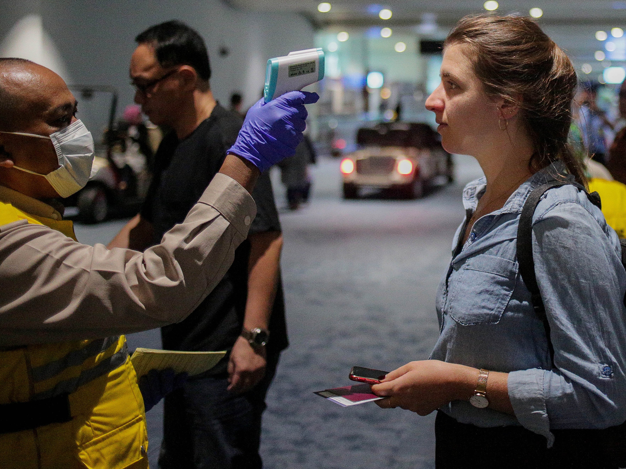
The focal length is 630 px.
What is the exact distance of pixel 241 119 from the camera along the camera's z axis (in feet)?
7.16

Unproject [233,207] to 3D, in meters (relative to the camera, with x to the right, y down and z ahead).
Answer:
(-0.15, -0.05, 1.17)

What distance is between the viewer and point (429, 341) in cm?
447

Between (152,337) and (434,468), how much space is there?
76.0 inches

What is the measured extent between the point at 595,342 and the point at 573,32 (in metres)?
22.6

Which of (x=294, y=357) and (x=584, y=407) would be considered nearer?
(x=584, y=407)

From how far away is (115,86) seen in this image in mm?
9575

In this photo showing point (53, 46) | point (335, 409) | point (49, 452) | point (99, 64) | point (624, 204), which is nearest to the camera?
point (49, 452)

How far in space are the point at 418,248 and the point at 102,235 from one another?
3903 millimetres

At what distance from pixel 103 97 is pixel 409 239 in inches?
201

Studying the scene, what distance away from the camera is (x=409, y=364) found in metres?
1.28

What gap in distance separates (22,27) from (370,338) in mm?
4099

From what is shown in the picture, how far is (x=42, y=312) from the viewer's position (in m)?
1.08

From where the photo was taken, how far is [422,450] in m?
3.06

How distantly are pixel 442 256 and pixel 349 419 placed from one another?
4049mm

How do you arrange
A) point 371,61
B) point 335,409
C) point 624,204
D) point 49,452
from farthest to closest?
point 371,61
point 335,409
point 624,204
point 49,452

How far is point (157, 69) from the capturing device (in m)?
2.13

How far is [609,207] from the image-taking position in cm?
242

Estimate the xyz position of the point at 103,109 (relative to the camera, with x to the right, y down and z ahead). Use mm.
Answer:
(-3241, -1946, 9739)

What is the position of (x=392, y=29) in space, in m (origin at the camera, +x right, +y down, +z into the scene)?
(2.62, -6.79, 20.81)

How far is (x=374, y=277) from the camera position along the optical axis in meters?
6.33

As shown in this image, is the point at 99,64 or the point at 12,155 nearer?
the point at 12,155

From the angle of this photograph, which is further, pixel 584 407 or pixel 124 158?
pixel 124 158
